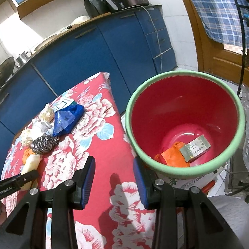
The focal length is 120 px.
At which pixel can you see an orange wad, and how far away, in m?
(172, 158), 0.382 m

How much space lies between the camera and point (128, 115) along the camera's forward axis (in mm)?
258

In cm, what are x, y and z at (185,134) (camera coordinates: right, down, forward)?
(22.6, 3.7, 41.5)

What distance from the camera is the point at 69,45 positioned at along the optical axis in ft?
1.823

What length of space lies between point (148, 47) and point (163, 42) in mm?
259

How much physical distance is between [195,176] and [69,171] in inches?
7.99

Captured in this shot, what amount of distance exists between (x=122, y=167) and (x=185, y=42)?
136.9cm

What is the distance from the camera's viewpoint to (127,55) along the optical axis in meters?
0.832

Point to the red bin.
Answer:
(234, 115)

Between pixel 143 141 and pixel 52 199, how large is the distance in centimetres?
29.6

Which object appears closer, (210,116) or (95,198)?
(95,198)

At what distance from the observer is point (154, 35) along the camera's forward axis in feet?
2.917

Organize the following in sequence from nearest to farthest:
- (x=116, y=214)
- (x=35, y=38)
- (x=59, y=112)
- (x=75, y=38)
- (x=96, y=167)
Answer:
(x=116, y=214) < (x=96, y=167) < (x=59, y=112) < (x=75, y=38) < (x=35, y=38)

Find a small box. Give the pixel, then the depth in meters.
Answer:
(195,148), 0.350 meters

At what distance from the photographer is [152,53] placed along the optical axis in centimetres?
96.6

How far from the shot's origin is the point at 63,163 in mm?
199

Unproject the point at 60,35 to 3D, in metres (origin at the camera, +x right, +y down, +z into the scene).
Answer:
(-0.342, -0.510, 0.483)

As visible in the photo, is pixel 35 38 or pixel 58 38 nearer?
pixel 58 38

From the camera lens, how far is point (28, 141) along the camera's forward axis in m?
0.274

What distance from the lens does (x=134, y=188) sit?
13.0 cm
